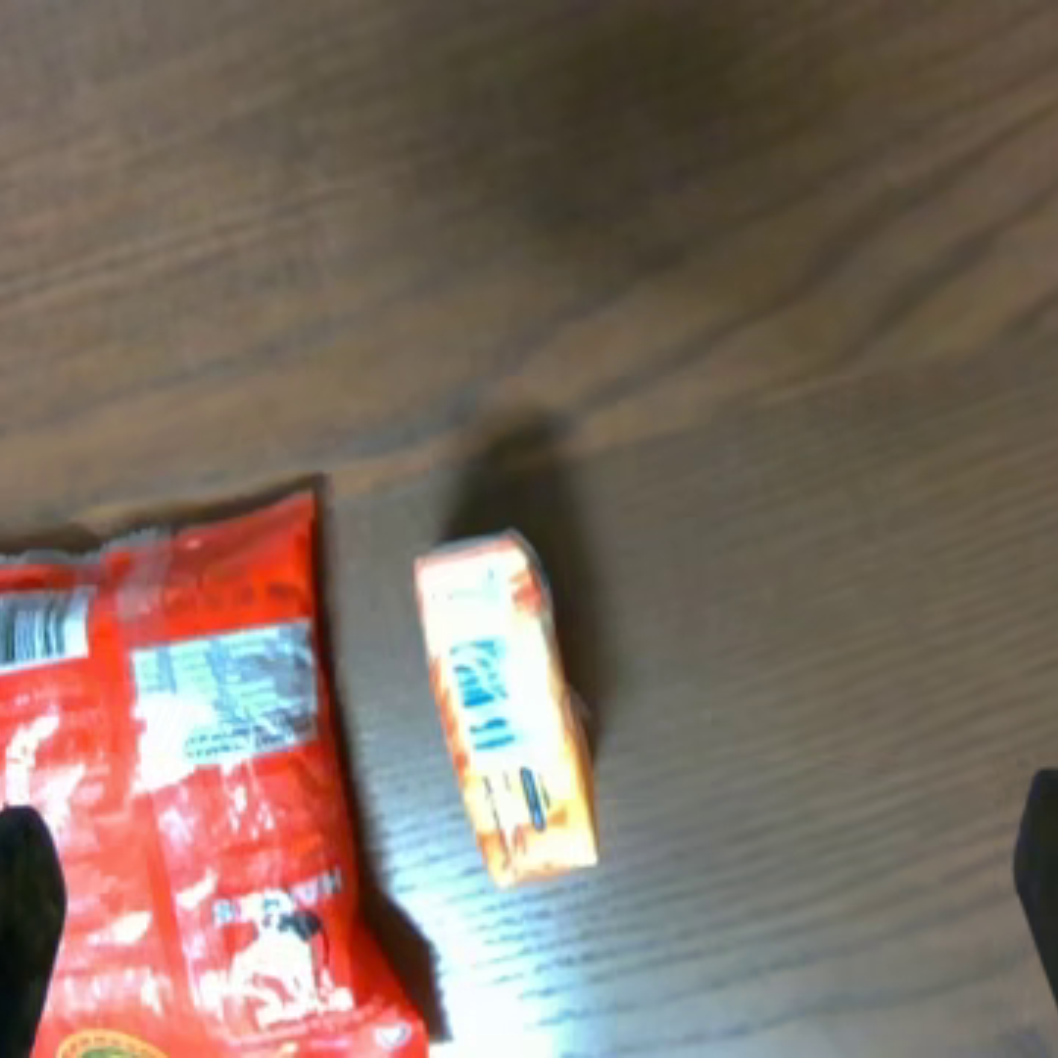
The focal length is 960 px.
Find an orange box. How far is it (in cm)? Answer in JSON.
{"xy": [506, 703], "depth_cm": 20.8}
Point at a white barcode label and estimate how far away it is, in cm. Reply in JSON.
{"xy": [4, 633], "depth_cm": 23.5}
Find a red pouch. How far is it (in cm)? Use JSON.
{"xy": [121, 662], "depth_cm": 23.2}
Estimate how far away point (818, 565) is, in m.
0.26
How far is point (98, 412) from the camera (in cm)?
26.3
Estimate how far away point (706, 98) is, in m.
0.26
